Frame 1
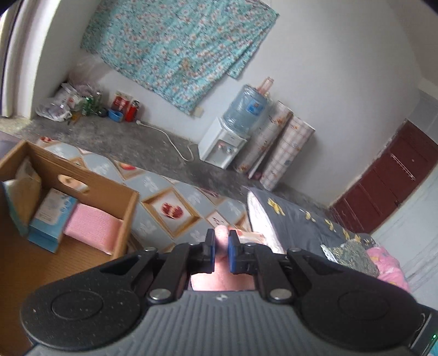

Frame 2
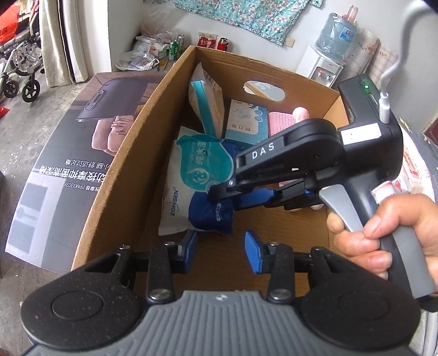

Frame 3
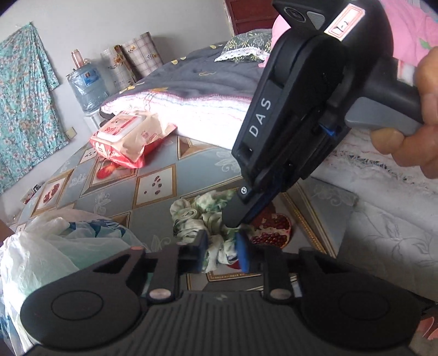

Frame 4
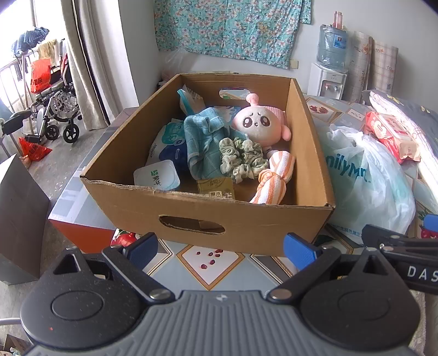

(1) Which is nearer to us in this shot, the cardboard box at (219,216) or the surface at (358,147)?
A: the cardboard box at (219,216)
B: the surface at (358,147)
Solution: A
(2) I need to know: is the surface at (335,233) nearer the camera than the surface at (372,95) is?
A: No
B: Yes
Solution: B
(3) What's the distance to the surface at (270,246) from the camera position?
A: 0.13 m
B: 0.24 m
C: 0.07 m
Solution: B
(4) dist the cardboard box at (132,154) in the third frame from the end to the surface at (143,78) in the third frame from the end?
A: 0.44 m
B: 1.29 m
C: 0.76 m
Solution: A
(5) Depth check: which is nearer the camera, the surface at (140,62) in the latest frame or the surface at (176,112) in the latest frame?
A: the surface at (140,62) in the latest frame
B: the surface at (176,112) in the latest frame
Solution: B
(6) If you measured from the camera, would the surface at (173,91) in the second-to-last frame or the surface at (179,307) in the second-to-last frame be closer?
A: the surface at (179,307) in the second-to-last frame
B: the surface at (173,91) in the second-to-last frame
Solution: A
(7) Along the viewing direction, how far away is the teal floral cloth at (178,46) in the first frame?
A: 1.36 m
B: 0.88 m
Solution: A
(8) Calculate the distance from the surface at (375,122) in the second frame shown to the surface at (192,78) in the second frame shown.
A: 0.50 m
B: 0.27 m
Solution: B
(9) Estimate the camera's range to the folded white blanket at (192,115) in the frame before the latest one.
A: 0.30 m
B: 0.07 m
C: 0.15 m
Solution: A
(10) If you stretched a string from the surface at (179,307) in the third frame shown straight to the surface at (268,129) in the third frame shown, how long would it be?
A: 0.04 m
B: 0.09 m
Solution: B
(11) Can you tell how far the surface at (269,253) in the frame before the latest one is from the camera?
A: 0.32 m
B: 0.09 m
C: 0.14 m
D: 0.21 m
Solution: B
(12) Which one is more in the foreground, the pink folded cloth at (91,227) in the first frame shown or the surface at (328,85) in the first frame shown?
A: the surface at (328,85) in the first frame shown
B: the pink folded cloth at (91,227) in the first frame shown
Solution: B
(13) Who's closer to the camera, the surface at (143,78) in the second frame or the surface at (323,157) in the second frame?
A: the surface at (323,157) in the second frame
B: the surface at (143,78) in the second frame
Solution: A
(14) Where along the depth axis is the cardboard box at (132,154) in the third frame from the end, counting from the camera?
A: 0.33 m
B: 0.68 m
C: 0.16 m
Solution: C
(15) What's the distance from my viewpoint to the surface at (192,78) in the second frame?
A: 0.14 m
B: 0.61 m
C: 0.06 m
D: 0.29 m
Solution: D
